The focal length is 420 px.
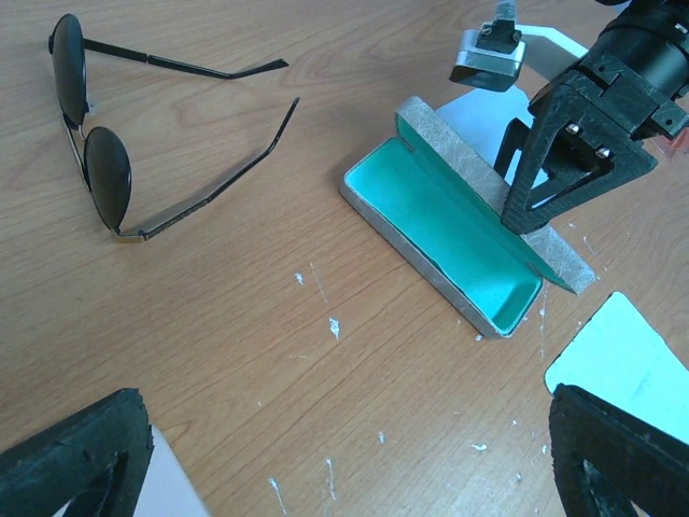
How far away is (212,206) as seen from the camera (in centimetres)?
27.2

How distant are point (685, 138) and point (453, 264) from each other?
1.488 ft

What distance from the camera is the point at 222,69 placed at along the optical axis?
0.321m

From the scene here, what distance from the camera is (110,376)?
21.4 centimetres

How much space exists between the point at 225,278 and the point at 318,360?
0.246 ft

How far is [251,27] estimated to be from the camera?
1.150 feet

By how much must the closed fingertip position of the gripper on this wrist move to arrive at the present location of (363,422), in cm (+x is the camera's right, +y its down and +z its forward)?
(1.2, 6.1, 15.3)

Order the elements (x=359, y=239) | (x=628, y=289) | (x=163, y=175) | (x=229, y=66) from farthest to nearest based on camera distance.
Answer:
1. (x=628, y=289)
2. (x=229, y=66)
3. (x=359, y=239)
4. (x=163, y=175)

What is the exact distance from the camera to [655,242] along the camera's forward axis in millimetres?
424

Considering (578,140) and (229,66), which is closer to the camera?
(578,140)

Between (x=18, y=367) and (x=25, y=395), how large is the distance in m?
0.014

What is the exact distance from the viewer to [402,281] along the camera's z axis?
0.299 metres

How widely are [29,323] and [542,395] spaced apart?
1.055 feet

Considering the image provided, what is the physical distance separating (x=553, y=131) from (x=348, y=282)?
0.151m

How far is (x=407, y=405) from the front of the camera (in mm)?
262

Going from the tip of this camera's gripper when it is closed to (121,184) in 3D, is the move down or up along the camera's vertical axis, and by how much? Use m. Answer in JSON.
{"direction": "up", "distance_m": 0.073}

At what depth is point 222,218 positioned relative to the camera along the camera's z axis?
271mm

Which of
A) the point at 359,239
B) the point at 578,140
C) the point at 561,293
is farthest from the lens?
the point at 561,293

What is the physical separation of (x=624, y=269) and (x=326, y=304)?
29.9 cm

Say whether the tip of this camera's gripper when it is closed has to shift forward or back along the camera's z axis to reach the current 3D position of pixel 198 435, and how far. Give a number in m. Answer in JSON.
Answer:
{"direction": "forward", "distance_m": 0.122}

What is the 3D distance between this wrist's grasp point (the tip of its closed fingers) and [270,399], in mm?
153

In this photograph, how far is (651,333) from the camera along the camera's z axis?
0.366 meters

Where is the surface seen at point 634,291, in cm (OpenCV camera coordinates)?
(26.9, 2.9, 38.2)

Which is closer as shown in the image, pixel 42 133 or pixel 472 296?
pixel 42 133

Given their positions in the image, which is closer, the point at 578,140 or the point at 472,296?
the point at 578,140

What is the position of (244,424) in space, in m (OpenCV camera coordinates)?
(-0.052, 0.089, 0.226)

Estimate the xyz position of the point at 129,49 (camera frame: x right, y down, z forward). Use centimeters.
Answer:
(-15.2, -15.1, 29.9)
